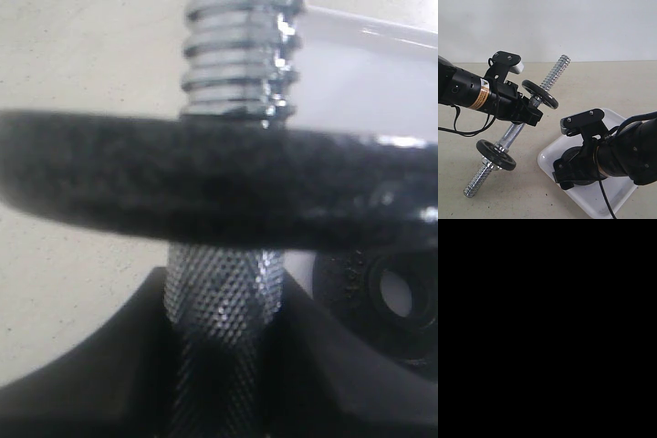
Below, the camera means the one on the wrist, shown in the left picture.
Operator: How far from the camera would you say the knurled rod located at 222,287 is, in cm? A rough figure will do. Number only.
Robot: 9
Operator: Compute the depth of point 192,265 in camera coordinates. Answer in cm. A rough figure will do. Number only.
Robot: 9
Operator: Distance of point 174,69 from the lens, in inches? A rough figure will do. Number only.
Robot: 11
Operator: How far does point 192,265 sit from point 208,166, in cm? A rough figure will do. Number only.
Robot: 3
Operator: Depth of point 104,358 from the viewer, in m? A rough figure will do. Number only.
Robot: 0.07
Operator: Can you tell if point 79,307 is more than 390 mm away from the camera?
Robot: No
